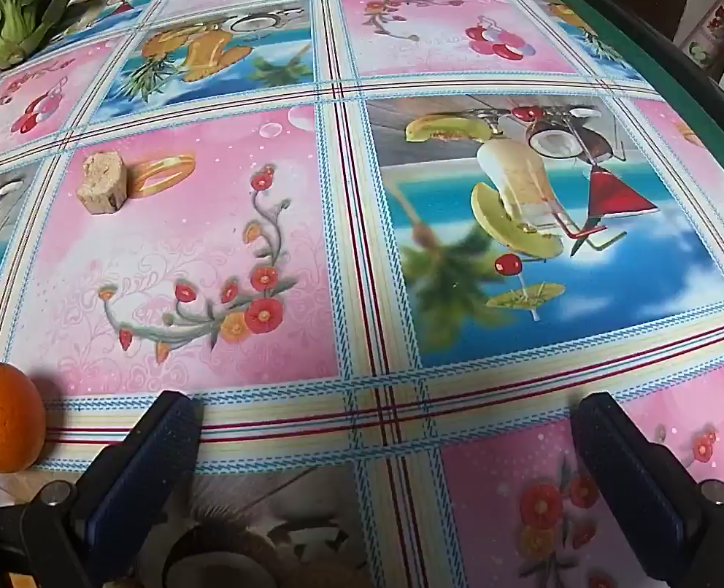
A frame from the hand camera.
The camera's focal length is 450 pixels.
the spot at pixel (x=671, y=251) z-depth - 139 millimetres
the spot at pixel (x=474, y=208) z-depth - 153 millimetres
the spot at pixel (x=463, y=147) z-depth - 171 millimetres
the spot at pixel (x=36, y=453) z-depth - 101 millimetres
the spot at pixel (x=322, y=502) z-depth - 103 millimetres
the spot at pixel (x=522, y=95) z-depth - 192 millimetres
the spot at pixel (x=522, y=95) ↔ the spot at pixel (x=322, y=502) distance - 193 millimetres
